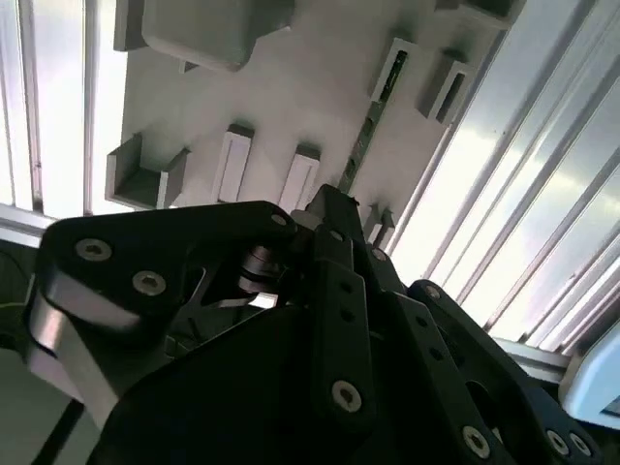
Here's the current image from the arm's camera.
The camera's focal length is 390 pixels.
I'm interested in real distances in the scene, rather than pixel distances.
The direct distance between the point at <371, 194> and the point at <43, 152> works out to 9.6 inches.
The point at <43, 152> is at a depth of 11.0 inches.
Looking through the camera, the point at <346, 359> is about 2.9 inches away.
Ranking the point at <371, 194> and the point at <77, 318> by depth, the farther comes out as the point at <371, 194>.
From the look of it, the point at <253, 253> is 4.3 inches from the camera.
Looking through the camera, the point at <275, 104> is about 9.8 inches away.
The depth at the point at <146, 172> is 10.8 inches.
